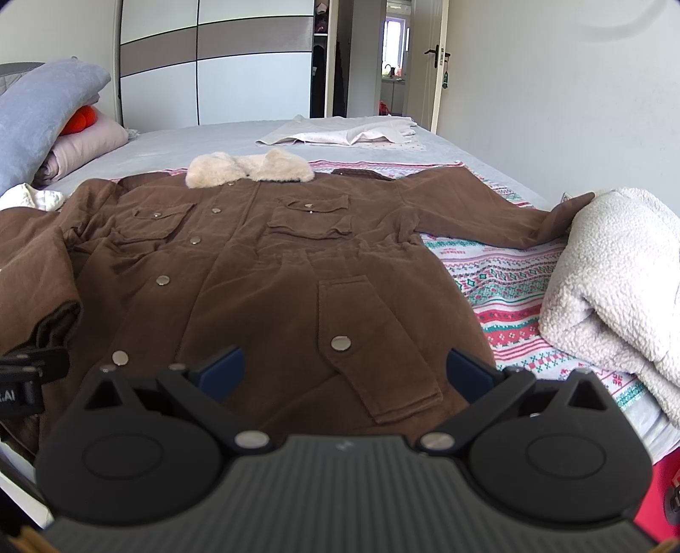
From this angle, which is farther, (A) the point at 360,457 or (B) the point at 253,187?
(B) the point at 253,187

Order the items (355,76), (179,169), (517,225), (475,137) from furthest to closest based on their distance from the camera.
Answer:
(355,76)
(475,137)
(179,169)
(517,225)

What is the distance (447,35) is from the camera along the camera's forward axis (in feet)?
5.69

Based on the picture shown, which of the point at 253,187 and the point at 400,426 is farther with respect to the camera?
the point at 253,187

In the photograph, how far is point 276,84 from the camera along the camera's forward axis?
199.2 cm

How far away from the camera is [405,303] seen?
0.28 metres

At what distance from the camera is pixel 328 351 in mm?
239

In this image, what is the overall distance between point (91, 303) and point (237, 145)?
0.88 m

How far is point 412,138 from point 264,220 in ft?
3.00

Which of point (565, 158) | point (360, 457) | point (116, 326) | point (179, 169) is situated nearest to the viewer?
point (360, 457)

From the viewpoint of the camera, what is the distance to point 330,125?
1236 millimetres

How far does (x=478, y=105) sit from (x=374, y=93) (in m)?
2.40

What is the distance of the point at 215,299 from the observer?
0.28m

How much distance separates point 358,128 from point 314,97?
1367mm

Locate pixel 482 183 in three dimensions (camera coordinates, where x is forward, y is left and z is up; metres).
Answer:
(0.559, -0.269, 0.183)

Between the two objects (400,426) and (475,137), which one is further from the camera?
(475,137)

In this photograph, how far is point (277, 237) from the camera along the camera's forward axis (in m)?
0.40

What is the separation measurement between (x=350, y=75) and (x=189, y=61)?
7.460ft

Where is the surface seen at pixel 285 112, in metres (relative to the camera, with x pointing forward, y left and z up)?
(2.130, 0.445, 1.242)

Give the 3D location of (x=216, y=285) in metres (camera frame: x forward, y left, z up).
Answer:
(0.296, 0.126, -0.008)

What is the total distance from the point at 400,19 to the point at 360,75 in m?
1.10

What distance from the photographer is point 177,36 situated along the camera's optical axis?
5.324 feet

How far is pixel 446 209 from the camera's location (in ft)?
1.61
